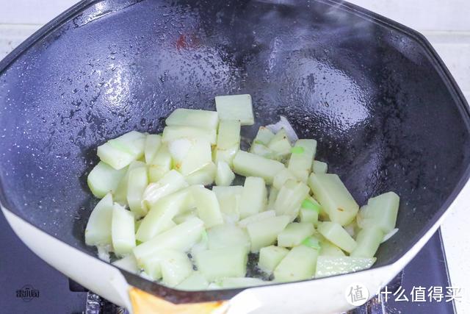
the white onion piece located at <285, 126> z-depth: 64.0 cm.
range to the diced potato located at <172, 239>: 55.7 cm.
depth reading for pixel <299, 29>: 62.4 cm.
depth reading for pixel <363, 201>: 60.3 cm.
